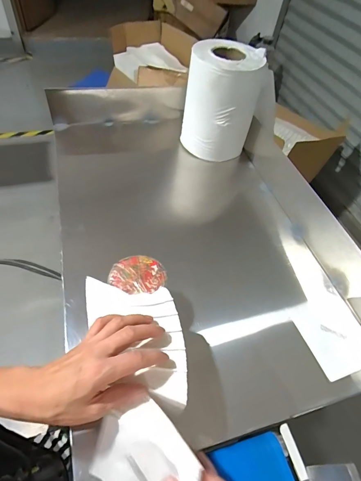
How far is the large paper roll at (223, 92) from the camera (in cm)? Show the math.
Opposite edges: (232, 40), (215, 162)
True size ≈ 30.9 cm
Size in pixels = √((232 − 215)² + (162 − 40)²) = 123 px
Focal length ≈ 300 px
Depth = focal length × true size ÷ size in pixels = 300 × 30.9 ÷ 123 = 75.4 cm
